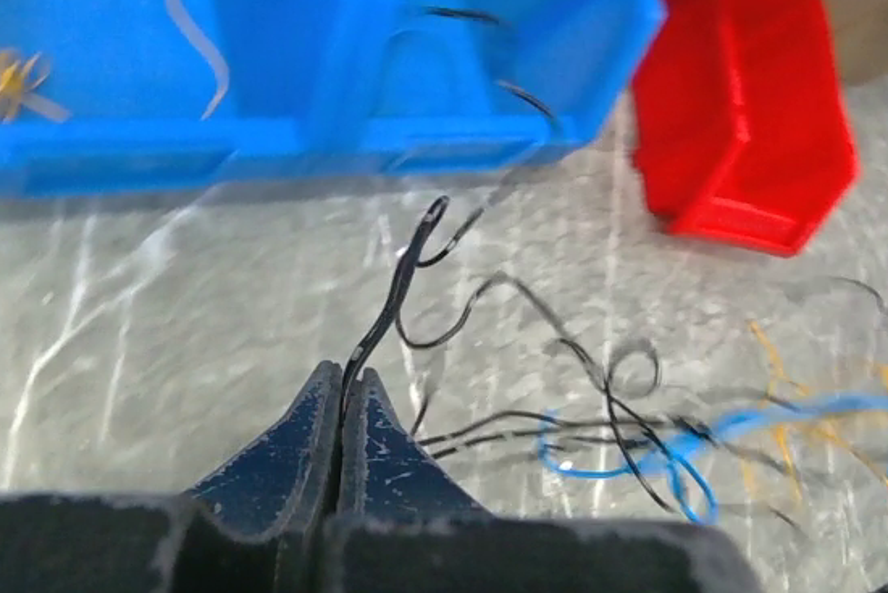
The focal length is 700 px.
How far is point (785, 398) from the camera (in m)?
0.475
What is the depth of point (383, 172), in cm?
32.2
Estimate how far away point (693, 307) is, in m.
0.450
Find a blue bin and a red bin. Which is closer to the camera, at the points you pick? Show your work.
Blue bin: pixel (365, 94), depth: about 26.6 cm
Red bin: pixel (774, 162), depth: about 47.8 cm
Depths: 26.6 < 47.8
Closer: blue bin
